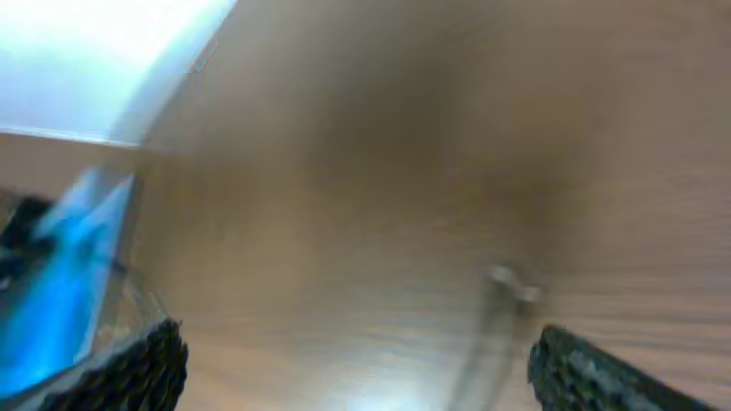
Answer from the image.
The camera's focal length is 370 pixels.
Comparing the surface at [707, 260] with the surface at [407, 338], the nearer to the camera is the surface at [707, 260].
The image puts the surface at [113, 122] at a depth of 0.777 meters.
Looking through the camera, the surface at [466, 233] is about 0.204 meters away.
The scene depth at the surface at [229, 133] is 0.441 meters.
The surface at [343, 272] is at a depth of 0.278 meters.
The scene depth at the surface at [254, 293] is 0.377 meters.
